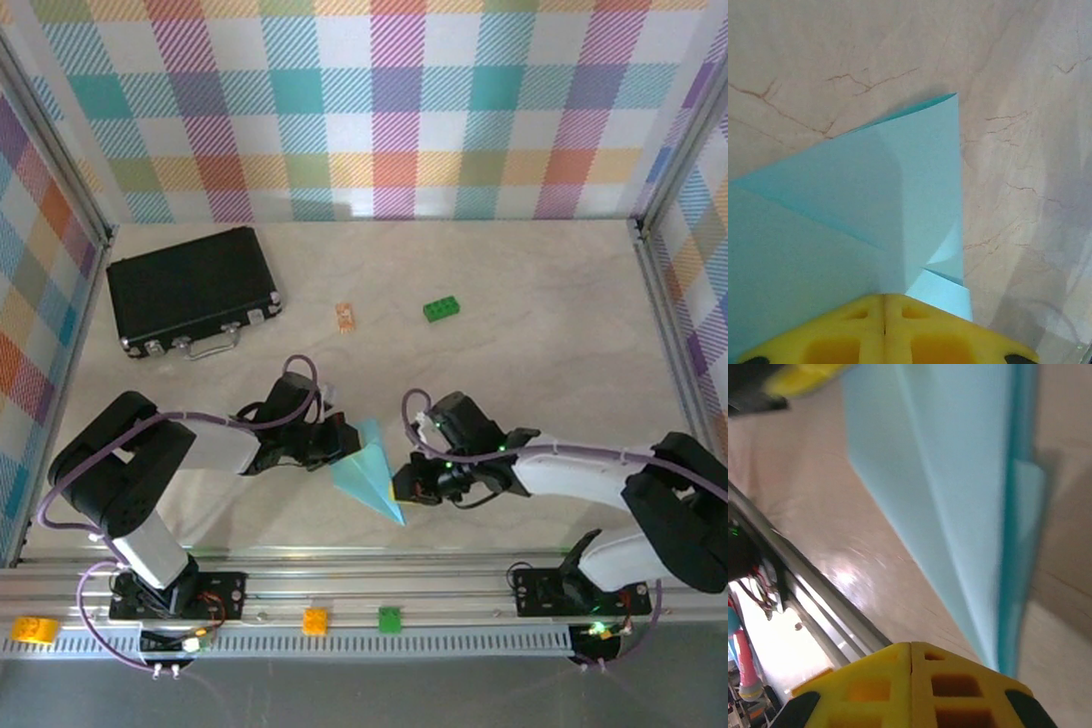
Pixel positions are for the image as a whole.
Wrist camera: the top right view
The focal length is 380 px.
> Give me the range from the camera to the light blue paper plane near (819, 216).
around 7.5 cm
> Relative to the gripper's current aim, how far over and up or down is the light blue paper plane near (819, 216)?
left: 1.3 cm, then up: 3.2 cm
